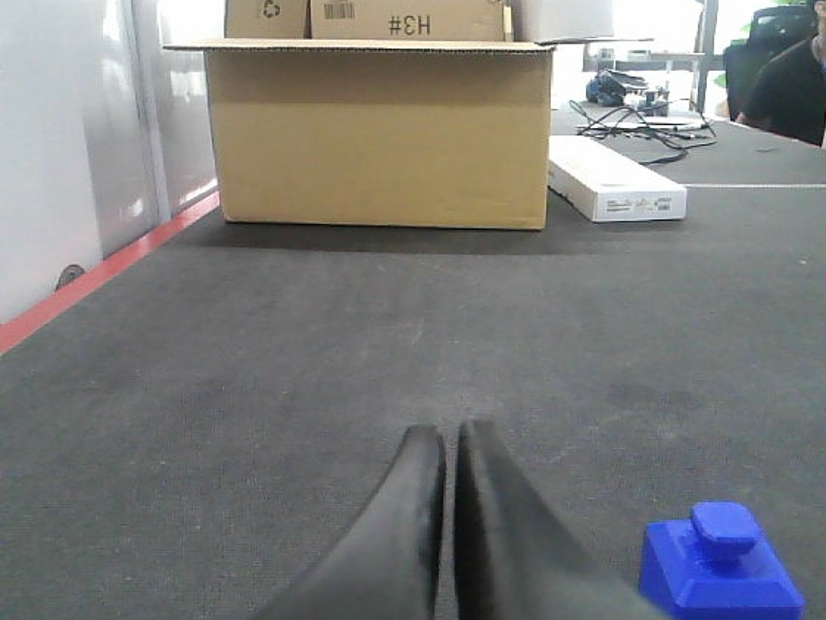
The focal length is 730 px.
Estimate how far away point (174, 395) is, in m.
0.533
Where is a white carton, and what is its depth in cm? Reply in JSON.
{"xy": [607, 186], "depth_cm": 104.9}
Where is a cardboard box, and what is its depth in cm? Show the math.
Position in the image: (417, 134)
Edge pixels: (212, 131), (548, 136)
Span in the image = √((548 - 212)² + (136 - 131)²) = 336 px
True span ≈ 43.7 cm
Depth = focal length × true span / span in the image = 730 × 43.7 / 336 = 94.9 cm
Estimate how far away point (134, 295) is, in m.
0.732
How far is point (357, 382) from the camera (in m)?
0.552
